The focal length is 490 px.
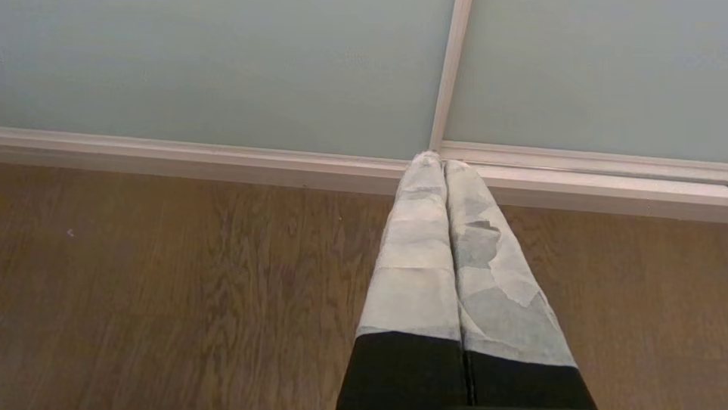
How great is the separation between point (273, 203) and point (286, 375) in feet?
0.839

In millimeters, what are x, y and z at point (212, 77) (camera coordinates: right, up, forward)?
(-175, 148, 577)

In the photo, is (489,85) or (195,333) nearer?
(489,85)

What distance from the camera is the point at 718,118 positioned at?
53.4 centimetres

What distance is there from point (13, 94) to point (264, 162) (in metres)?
0.327

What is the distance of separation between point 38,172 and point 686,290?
101.2cm

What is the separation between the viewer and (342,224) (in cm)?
75.1

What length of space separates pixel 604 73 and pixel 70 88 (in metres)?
0.633

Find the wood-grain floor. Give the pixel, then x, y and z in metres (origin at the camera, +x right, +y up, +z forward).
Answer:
(136, 303), at (-0.319, -0.139, 0.709)

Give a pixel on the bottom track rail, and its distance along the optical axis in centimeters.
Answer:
(211, 152), 73.5 centimeters

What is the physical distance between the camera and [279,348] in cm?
67.8

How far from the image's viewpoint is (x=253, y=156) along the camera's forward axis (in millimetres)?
731

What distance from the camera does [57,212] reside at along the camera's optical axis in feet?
2.526

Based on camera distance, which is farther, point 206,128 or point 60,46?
point 206,128

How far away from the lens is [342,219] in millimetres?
755

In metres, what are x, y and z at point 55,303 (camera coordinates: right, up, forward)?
(-0.432, -0.138, 0.711)

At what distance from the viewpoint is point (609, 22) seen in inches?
17.13

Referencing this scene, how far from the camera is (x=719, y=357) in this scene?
0.648m

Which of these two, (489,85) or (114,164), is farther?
(114,164)
